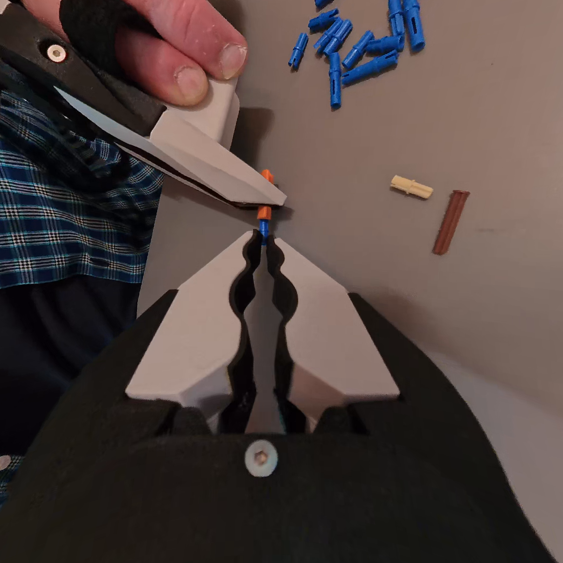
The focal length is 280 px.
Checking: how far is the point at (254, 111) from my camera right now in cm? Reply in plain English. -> The z-distance from the camera to the point at (254, 111) is 16.6 centimeters.
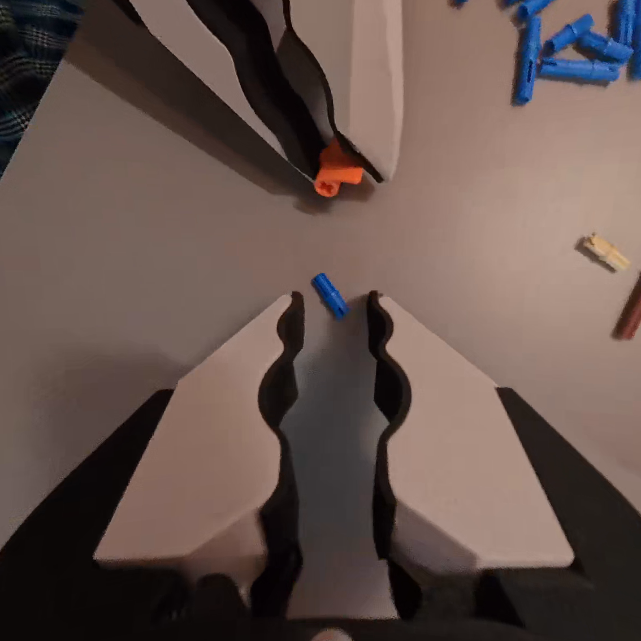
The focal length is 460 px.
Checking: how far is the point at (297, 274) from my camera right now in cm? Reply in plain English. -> The z-distance from the camera to the point at (297, 274) is 15.8 centimeters.
